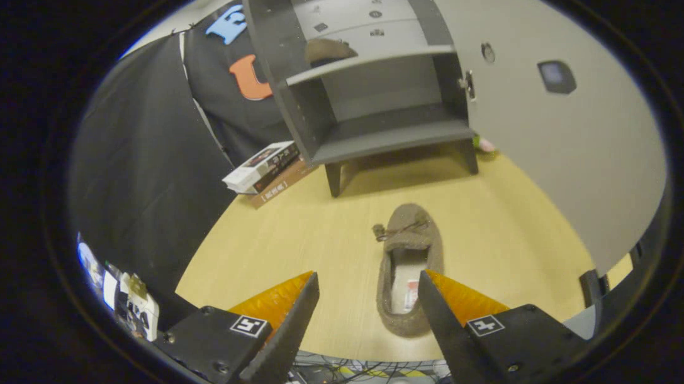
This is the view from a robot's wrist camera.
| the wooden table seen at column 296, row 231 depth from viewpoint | 43.9 cm. |
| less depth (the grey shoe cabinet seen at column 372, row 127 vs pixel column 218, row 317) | Pixel column 218, row 317. |
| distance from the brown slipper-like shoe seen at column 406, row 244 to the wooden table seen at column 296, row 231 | 26.5 cm. |
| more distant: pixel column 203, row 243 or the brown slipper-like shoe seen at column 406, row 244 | Pixel column 203, row 243. |
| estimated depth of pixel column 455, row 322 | 6.7 cm. |
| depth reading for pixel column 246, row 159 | 98.0 cm. |
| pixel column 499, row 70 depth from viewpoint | 14.8 cm. |
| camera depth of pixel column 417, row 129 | 40.3 cm. |
